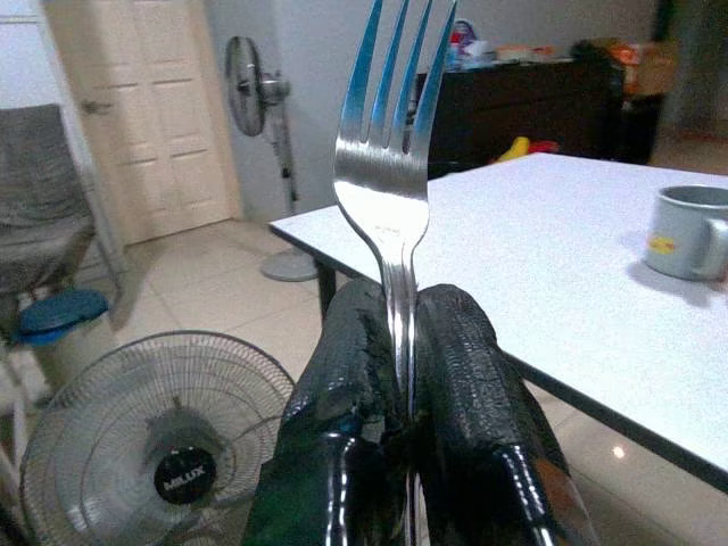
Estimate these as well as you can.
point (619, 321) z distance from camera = 16 inches
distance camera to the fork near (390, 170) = 4 inches
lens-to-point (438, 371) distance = 3 inches
